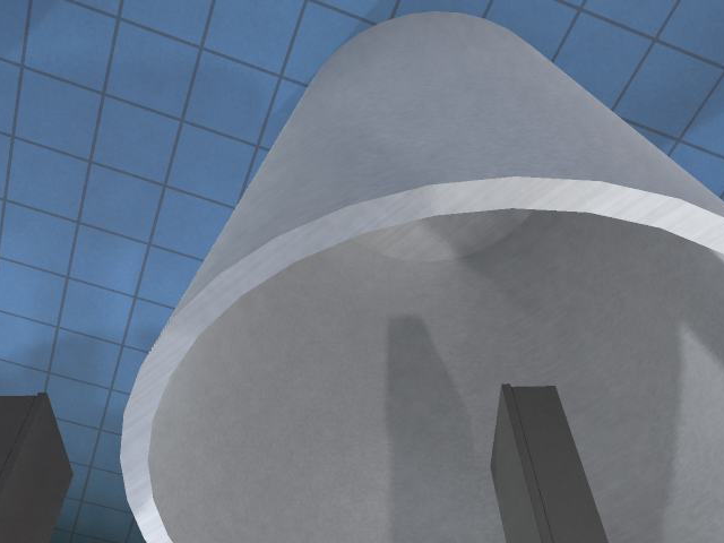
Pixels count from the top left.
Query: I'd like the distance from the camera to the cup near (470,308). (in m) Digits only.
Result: 0.157
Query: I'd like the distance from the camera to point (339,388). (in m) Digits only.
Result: 0.137
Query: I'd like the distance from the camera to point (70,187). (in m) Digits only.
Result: 0.164
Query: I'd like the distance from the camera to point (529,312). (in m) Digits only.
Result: 0.149
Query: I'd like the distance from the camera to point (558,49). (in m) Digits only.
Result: 0.147
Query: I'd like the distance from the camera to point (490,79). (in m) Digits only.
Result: 0.094
